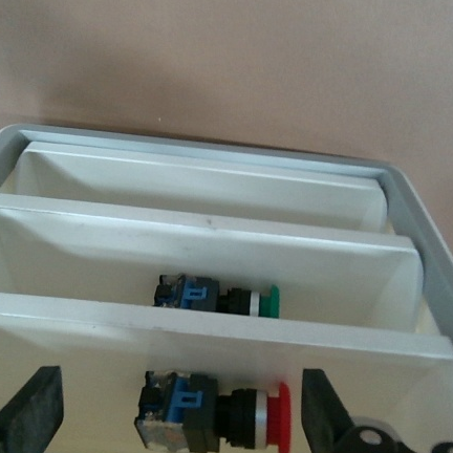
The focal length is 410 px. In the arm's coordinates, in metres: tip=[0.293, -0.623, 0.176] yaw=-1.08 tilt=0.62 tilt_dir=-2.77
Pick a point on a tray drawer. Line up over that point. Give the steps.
Tray drawer: pixel (185, 332)
Spot straight below the gripper: (190, 332)
Gap right in the image ≈ -0.002 m
Gap up in the image ≈ 0.001 m
Image right, in the arm's axes = (cos(yaw), sin(yaw)) = (cos(-1.08), sin(-1.08)) = (0.471, -0.882)
Image up, in the arm's axes = (-sin(yaw), cos(yaw)) = (0.882, 0.471)
Move = gap right × image right + gap up × image up = -0.002 × (0.471, -0.882) + 0.001 × (0.882, 0.471) = (0.000, 0.002) m
Target = tip + move = (0.293, -0.623) + (0.000, 0.002) = (0.293, -0.621) m
Distance to move = √(0.000² + 0.002²) = 0.002 m
Already lined up (within 0.02 m)? 0.002 < 0.02, so yes
